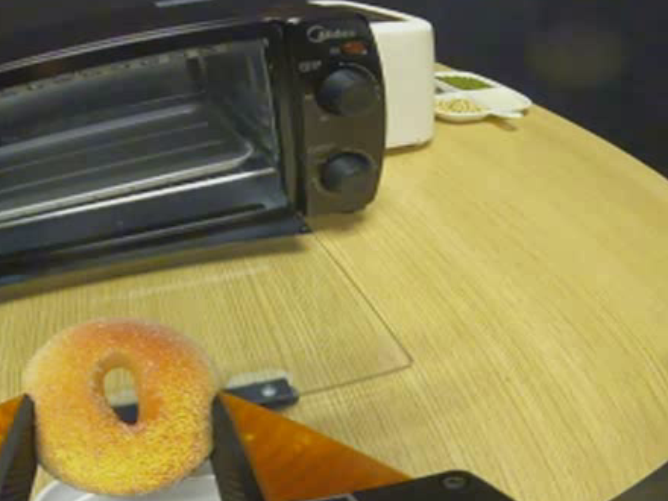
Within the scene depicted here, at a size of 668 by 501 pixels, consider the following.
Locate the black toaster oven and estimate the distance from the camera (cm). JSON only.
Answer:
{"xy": [113, 146], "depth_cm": 36.7}

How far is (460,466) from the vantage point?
237 millimetres

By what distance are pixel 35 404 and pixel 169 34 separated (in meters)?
0.231

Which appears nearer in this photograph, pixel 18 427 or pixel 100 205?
pixel 18 427

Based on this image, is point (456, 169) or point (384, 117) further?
point (456, 169)

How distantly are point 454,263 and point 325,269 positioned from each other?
0.322ft

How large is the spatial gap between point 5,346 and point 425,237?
1.057 feet

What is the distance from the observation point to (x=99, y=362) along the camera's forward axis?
0.132m

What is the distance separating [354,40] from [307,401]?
0.783 ft

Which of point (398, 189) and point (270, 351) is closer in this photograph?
point (270, 351)

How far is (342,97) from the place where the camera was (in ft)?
0.950

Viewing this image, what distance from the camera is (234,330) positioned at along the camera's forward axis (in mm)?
306

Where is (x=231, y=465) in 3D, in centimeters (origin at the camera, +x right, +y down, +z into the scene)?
(-2.0, 6.0, 11.0)

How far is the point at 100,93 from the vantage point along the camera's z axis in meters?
0.417

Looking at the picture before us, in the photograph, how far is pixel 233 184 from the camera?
33.8 centimetres

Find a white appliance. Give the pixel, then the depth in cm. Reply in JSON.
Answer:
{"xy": [406, 75], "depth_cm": 44.1}

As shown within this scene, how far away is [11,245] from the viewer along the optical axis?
0.299 m

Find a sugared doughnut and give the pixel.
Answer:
[122, 409]

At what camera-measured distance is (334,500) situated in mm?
86

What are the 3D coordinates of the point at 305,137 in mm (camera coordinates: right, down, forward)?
(-15, -81, 310)
